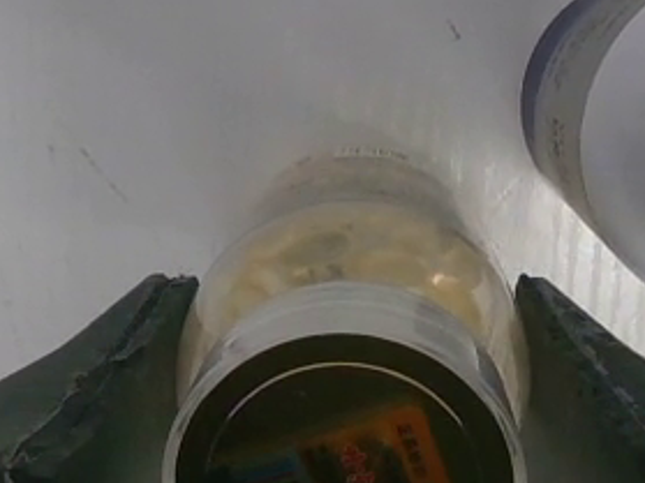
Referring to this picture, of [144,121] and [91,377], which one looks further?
[144,121]

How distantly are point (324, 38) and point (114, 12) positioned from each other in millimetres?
43

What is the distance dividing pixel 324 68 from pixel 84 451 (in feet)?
0.36

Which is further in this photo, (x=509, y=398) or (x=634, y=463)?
(x=509, y=398)

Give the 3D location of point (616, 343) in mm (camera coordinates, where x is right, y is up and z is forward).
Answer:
(36, -12, 109)

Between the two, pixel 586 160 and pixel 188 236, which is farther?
pixel 188 236

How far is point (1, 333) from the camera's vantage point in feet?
0.66

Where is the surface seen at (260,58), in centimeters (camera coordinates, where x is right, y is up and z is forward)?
(-1.3, 3.7, 18.2)

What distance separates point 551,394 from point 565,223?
0.08 metres

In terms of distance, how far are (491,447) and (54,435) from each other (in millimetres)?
49

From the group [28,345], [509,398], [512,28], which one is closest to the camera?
[509,398]

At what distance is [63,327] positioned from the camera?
0.654 ft

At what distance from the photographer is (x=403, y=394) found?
104mm

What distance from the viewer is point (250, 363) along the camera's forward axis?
0.10 metres

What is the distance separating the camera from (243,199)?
19.0 centimetres

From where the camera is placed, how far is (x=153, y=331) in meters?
0.12

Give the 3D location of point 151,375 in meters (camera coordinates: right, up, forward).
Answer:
(-0.021, -0.016, 0.115)

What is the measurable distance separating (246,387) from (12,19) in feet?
0.38

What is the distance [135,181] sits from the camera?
0.624 ft

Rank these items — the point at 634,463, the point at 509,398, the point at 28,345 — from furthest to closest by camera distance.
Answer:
the point at 28,345
the point at 509,398
the point at 634,463

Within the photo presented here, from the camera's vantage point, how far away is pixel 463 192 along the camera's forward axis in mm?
187

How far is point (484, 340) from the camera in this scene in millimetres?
118

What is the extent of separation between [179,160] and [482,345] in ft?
0.31
